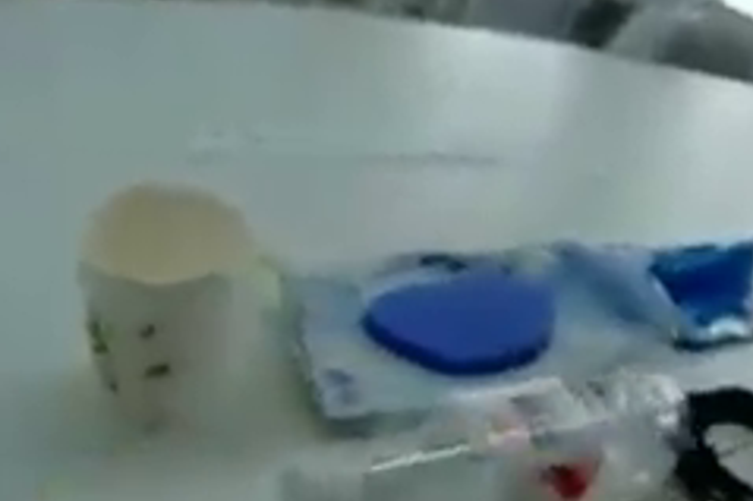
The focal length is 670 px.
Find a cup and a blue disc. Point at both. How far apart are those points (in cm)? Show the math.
Cup: pixel (165, 253), depth ≈ 23.9 cm
Blue disc: pixel (474, 322), depth ≈ 35.8 cm
Difference in the image plane ≈ 12.8 cm
Depth difference = 35.8 − 23.9 = 11.9 cm
Straight-line distance = √(difference in the image plane² + depth difference²) = √(12.8² + 11.9²) = 17.5 cm
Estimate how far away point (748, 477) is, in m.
0.316
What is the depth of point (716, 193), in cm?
72.8
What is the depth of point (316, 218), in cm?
44.3
